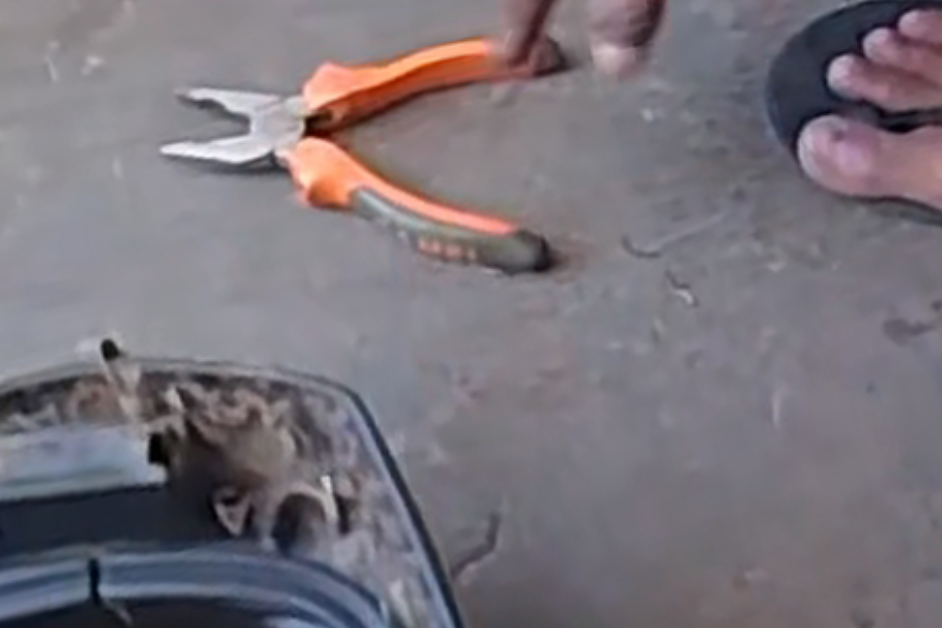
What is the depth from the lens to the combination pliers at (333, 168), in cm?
66.6
